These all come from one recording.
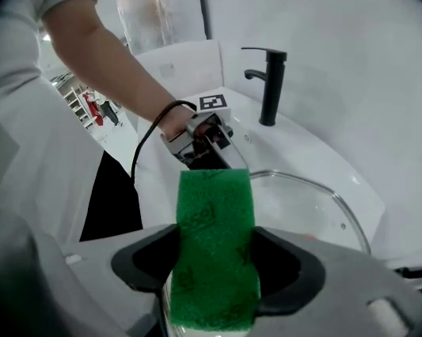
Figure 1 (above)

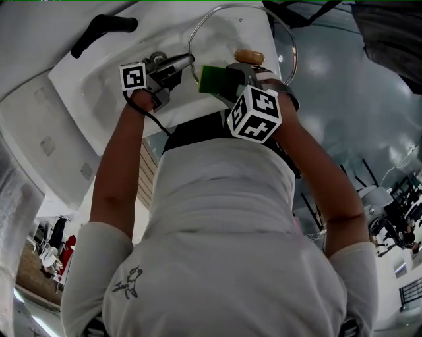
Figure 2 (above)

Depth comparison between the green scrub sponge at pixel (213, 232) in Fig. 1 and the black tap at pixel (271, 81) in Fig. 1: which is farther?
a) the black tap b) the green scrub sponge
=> a) the black tap
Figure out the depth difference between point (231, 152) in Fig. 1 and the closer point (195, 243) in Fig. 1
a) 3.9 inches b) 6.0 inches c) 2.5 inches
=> a) 3.9 inches
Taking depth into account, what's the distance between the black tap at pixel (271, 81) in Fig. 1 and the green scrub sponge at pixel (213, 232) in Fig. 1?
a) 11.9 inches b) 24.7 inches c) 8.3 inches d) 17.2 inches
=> a) 11.9 inches
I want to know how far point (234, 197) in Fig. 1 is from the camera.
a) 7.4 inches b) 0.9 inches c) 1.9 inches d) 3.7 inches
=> d) 3.7 inches
